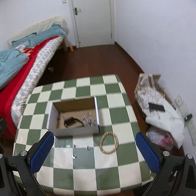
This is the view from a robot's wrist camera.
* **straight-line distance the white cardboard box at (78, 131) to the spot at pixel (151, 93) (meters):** 0.743
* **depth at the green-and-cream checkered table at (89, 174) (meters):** 0.247
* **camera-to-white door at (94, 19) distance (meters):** 1.653
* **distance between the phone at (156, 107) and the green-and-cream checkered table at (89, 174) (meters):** 0.682
